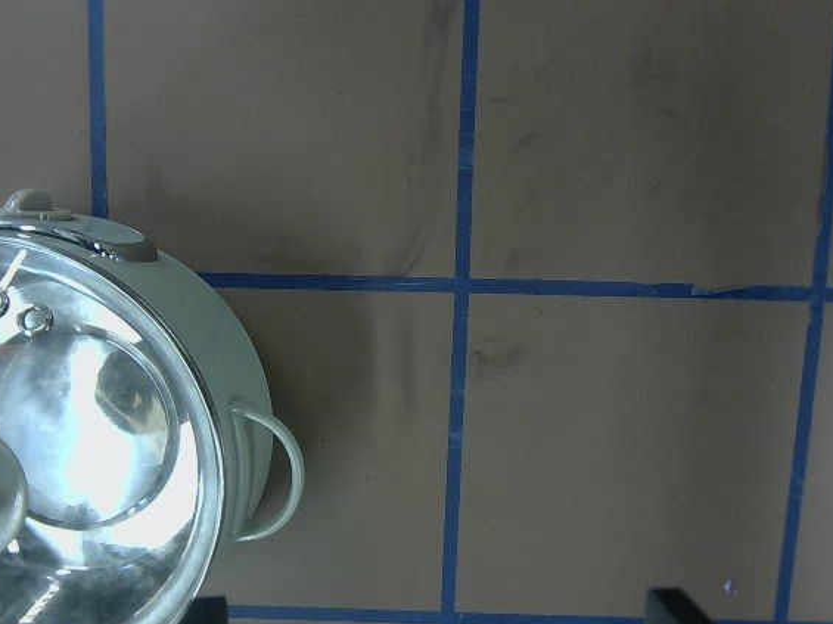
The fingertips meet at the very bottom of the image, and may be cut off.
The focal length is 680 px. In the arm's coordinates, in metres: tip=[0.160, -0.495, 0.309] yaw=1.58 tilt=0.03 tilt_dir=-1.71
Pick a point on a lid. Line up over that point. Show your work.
Lid: at (34, 347)
Where the gripper would land: (413, 399)
Offset right in the picture ≈ -0.226 m
Offset up in the picture ≈ 0.043 m
Picture right, in the arm's axes = (cos(yaw), sin(yaw)) = (cos(1.58), sin(1.58)) = (-0.009, 1.000)
Picture up, in the arm's axes = (-sin(yaw), cos(yaw)) = (-1.000, -0.009)
Move = offset right × picture right + offset up × picture up = -0.226 × (-0.009, 1.000) + 0.043 × (-1.000, -0.009) = (-0.041, -0.226) m
Target = tip + move = (0.160, -0.495) + (-0.041, -0.226) = (0.119, -0.721) m
Length of the move = √((-0.041)² + (-0.226)²) = 0.230 m
Lined up before moving (within 0.02 m)? 0.230 ≥ 0.02, so no
